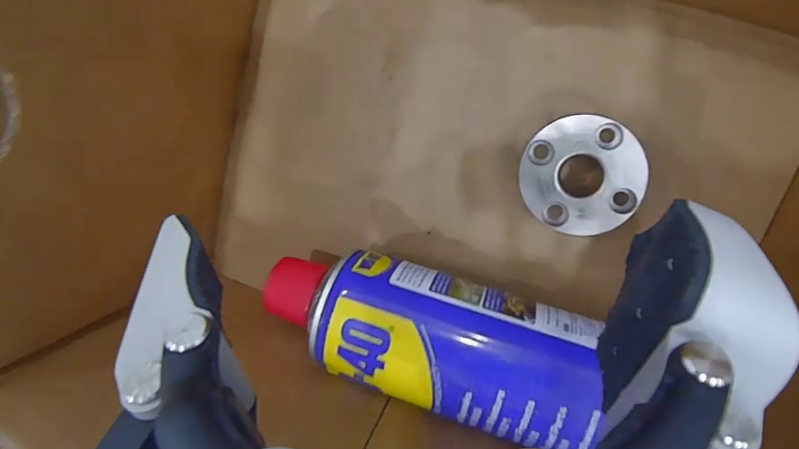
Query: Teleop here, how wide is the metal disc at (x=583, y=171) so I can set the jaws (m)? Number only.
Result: 0.055
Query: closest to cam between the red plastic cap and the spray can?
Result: spray can
